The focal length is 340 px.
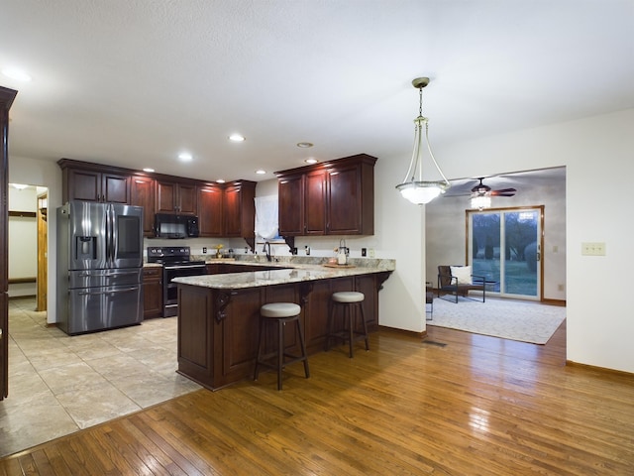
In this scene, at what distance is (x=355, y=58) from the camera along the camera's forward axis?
2.18m

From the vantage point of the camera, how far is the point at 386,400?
266 cm

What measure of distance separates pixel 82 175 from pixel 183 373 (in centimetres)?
346

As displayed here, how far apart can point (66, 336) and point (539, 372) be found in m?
5.46

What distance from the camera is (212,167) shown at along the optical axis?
5.27 m

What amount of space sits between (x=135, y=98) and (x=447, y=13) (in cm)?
237

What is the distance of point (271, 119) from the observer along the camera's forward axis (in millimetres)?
3260

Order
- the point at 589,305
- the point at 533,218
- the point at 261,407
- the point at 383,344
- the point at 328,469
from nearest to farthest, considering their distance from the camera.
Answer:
the point at 328,469 < the point at 261,407 < the point at 589,305 < the point at 383,344 < the point at 533,218

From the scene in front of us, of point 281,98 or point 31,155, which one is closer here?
point 281,98

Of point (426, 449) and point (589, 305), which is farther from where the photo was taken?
point (589, 305)

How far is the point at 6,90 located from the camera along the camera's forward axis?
8.19 feet

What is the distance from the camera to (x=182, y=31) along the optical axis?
1898 millimetres

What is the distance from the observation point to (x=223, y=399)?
2688 mm

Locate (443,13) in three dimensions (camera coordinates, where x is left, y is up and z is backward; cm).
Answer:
(-65, 115, -176)

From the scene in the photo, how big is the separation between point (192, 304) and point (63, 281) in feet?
9.19

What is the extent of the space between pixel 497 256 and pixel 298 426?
6954 millimetres

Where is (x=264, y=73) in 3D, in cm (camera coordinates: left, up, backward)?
(37, 114, -238)

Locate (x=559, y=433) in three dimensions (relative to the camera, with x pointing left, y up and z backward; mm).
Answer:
(-1548, -1251, -2193)

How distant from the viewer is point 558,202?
682 centimetres

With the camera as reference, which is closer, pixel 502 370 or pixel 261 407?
pixel 261 407

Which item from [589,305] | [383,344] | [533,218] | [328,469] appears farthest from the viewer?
[533,218]

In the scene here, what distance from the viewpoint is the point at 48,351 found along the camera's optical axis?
3.82 m

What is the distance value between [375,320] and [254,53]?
3683mm
